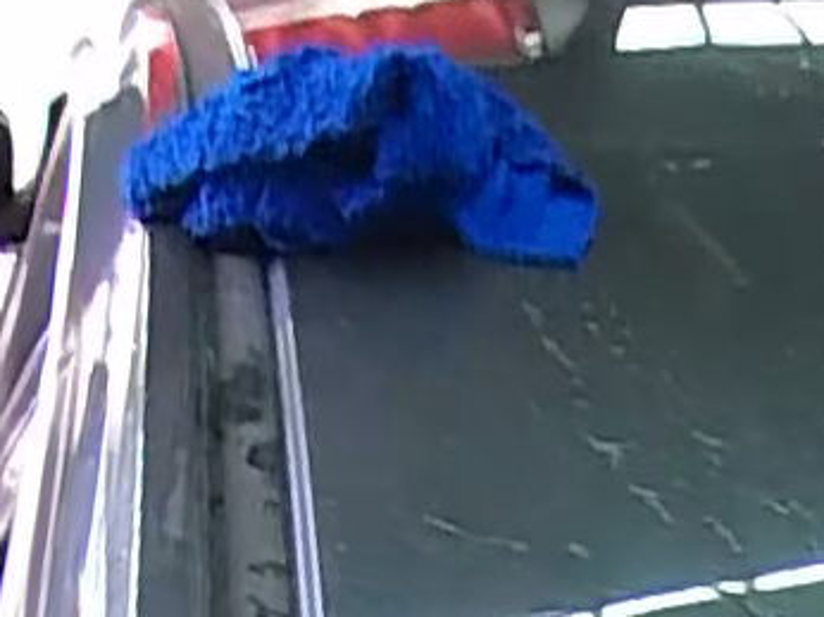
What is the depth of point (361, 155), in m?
0.671
